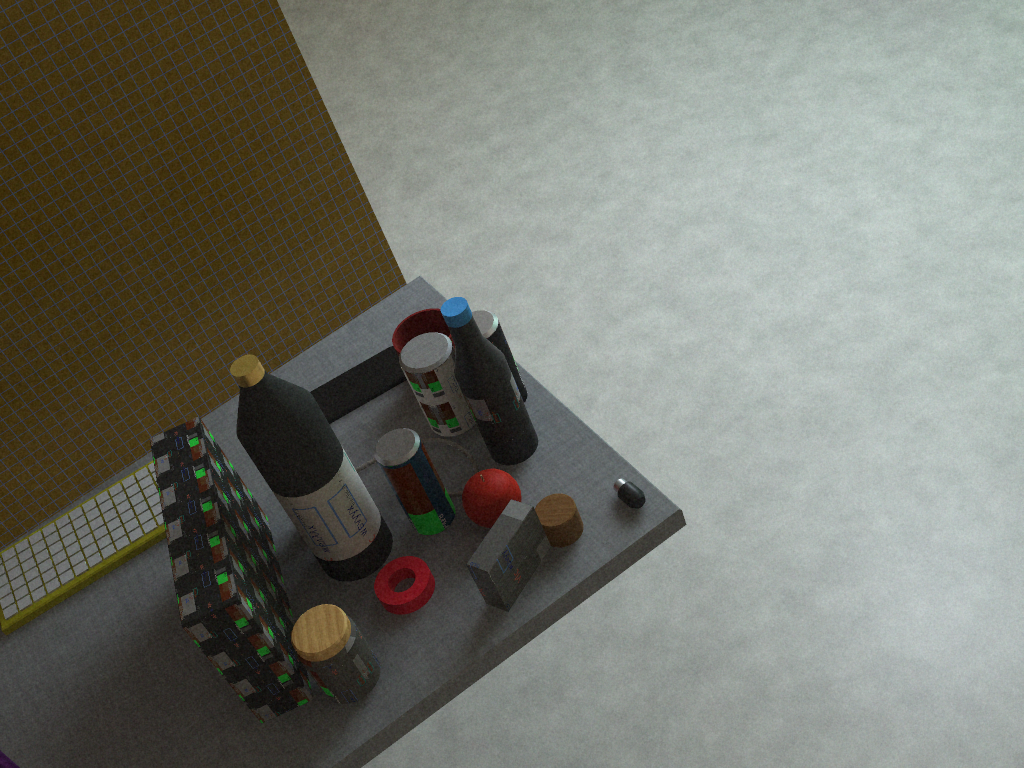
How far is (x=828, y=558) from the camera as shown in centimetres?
211.3

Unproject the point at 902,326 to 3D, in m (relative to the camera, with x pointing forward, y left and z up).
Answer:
(2.413, -0.724, 0.107)

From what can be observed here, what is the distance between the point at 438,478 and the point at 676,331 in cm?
121.1

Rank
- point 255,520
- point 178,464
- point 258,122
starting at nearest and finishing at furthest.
1. point 178,464
2. point 255,520
3. point 258,122

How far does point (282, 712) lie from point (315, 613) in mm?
127

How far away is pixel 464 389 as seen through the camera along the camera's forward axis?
1.445 m

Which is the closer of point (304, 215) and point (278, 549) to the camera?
point (278, 549)

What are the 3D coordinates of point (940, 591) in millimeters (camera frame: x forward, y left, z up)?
(2015, -664, -321)

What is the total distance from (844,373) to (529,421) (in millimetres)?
1046

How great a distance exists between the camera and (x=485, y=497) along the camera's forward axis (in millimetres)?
1424

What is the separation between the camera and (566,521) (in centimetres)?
139.4

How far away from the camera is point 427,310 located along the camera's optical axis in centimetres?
163.6

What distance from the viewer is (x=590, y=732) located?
201.9 centimetres

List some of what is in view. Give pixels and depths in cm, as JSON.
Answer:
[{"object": "box", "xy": [227, 572], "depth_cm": 127.3}]

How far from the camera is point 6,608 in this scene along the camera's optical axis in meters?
1.573

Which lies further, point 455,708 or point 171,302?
point 455,708

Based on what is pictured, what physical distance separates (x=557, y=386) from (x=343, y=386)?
922mm

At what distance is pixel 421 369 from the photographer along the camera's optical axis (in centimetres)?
150.0
